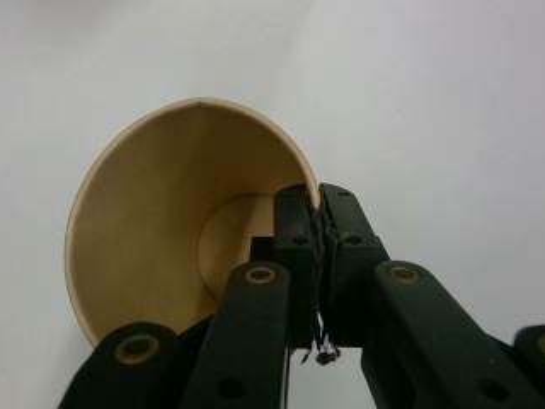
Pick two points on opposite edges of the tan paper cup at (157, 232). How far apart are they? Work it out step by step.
Real span ≈ 7.3 cm
Opposite edges: (77, 314), (268, 119)
Span in the image = √((268 - 77)² + (314 - 119)²) = 273 px
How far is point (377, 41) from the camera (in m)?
0.220
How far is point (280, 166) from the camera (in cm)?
14.3
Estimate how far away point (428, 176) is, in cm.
19.8
